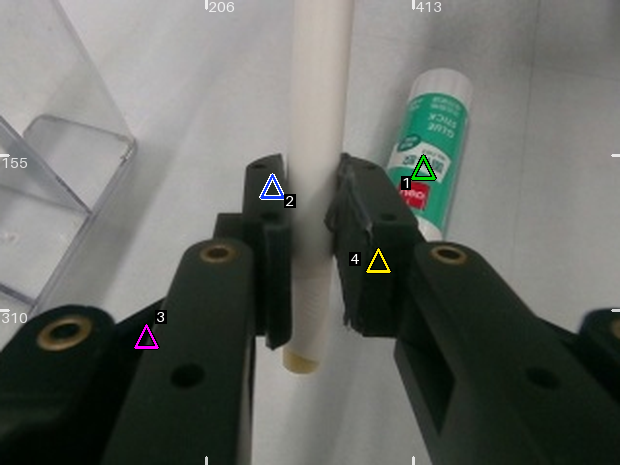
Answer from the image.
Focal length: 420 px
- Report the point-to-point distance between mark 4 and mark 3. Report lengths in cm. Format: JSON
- {"result_cm": 4.5}
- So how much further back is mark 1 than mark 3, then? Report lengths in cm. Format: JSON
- {"result_cm": 7.9}
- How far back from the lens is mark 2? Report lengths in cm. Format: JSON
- {"result_cm": 9.8}
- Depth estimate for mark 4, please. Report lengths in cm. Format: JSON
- {"result_cm": 8.4}
